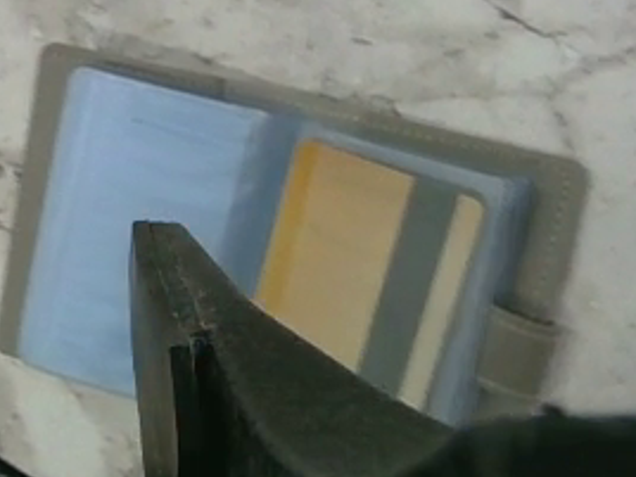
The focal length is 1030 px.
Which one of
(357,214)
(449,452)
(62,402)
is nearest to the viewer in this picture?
(449,452)

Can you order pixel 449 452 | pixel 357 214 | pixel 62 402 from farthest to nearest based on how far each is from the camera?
pixel 62 402 → pixel 357 214 → pixel 449 452

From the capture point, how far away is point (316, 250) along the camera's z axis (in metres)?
0.289

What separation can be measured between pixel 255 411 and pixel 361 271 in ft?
0.667

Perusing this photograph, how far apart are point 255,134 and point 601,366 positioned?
10.5cm

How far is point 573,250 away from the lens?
28.1 cm

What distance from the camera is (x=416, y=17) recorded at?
0.942ft

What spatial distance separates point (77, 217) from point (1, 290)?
66mm

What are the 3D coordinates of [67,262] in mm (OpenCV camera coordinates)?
(-76, 8, 307)

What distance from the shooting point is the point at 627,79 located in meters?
0.271

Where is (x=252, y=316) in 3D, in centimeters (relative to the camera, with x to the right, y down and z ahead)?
(-0.7, 0.8, 10.7)

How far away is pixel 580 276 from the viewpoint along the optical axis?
28.2 cm

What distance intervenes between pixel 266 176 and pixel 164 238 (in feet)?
0.532

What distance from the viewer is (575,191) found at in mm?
278

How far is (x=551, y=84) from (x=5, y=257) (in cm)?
18.8

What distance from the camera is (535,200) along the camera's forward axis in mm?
280

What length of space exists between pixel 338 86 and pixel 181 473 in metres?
0.213

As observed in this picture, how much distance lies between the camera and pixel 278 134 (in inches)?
11.55

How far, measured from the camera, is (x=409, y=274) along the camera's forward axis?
27.7cm

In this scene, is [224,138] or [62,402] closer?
[224,138]

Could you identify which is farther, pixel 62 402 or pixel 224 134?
pixel 62 402

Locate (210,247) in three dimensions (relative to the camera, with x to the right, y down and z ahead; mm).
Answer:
(-32, 3, 299)
